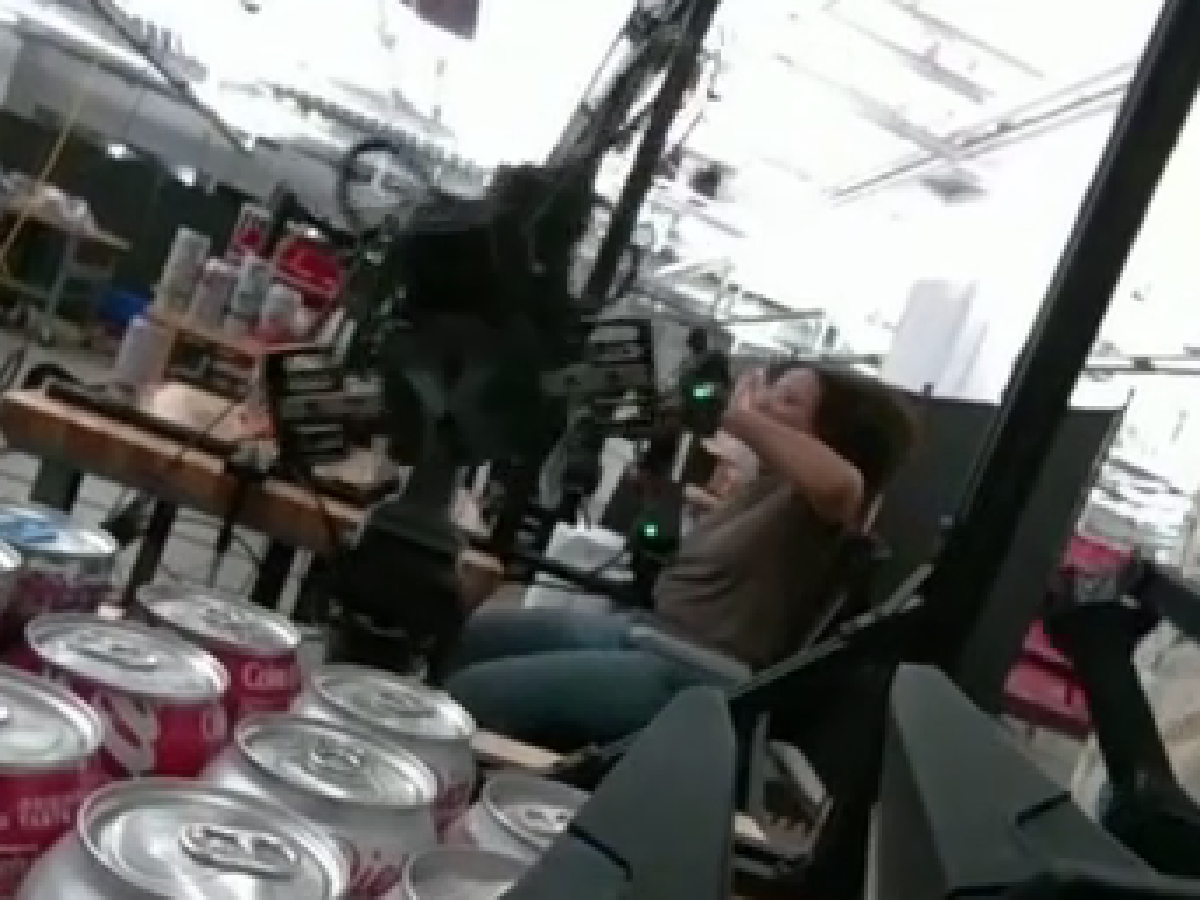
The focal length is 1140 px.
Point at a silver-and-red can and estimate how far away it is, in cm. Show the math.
Position in the image: (190, 884)
Opposite edges: (34, 872), (345, 878)
Span in pixels = sqrt((345 - 34)**2 + (878 - 872)**2) = 311 px
Physical span ~ 6.0 cm
Distance from the camera = focal length * physical span / span in pixels = 1140 * 6.0 / 311 = 22.0 cm
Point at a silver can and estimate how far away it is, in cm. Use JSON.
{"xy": [316, 765], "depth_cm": 29.3}
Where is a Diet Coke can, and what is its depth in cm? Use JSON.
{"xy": [456, 880], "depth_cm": 26.2}
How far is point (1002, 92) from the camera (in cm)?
467.3
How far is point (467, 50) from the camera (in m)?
5.057
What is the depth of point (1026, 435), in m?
0.788
